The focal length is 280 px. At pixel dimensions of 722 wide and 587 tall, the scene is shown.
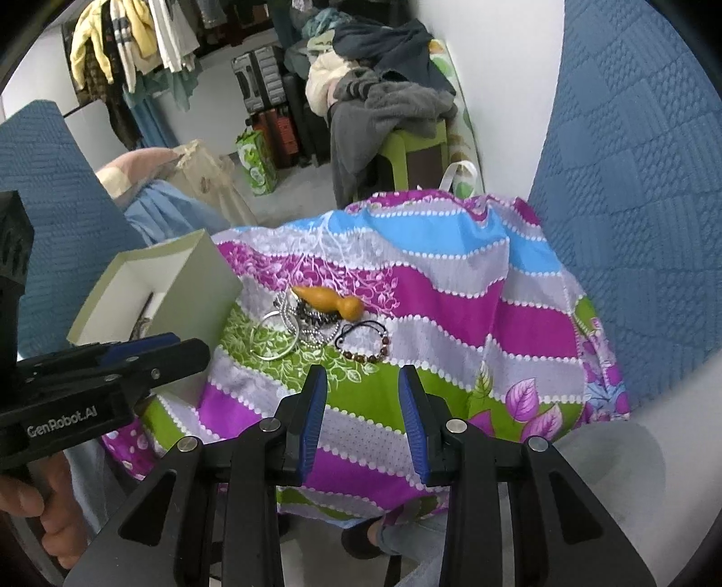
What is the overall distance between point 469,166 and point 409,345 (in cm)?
45.1

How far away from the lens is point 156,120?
4.826 ft

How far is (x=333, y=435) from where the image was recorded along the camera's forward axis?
0.229 metres

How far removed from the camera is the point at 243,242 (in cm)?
41.0

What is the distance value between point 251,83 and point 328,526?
191.9 cm

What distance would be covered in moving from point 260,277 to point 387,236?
182 millimetres

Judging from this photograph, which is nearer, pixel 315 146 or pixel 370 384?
pixel 370 384

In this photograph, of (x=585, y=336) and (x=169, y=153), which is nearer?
(x=585, y=336)

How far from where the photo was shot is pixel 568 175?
0.809 ft

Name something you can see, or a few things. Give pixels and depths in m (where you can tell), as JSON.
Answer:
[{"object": "green stool", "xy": [415, 145], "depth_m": 0.632}, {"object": "bead bracelet", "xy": [366, 343]}, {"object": "green bag", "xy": [255, 163], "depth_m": 1.270}]

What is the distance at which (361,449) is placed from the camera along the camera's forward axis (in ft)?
0.712

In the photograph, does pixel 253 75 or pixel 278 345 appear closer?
pixel 278 345

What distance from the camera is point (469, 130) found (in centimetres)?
69.3

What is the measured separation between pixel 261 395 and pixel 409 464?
157mm

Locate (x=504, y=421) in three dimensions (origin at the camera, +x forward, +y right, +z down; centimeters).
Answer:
(19.7, 12.5, 10.3)

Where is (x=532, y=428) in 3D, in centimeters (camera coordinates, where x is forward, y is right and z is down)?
(18.4, 14.9, 10.8)

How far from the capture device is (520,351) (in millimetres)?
238

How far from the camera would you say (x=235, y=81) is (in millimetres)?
1459
